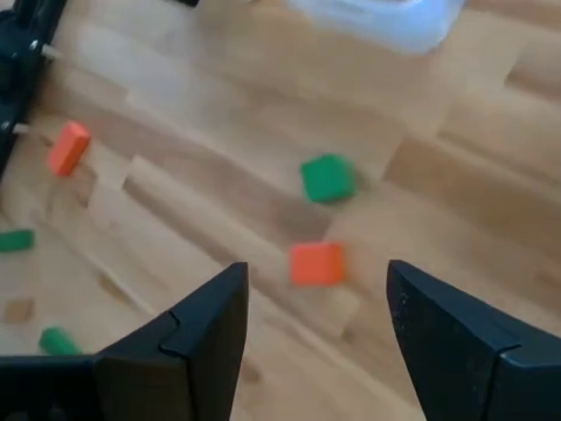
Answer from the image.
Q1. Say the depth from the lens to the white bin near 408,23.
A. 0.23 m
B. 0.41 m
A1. A. 0.23 m

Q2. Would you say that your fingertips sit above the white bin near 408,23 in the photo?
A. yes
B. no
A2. B. no

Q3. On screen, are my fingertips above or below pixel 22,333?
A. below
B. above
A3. B. above

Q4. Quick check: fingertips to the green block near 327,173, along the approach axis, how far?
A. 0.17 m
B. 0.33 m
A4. A. 0.17 m

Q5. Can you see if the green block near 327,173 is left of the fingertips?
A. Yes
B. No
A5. B. No

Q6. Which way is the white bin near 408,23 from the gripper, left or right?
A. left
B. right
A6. B. right

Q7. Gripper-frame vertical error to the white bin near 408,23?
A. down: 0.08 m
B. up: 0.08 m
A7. B. up: 0.08 m

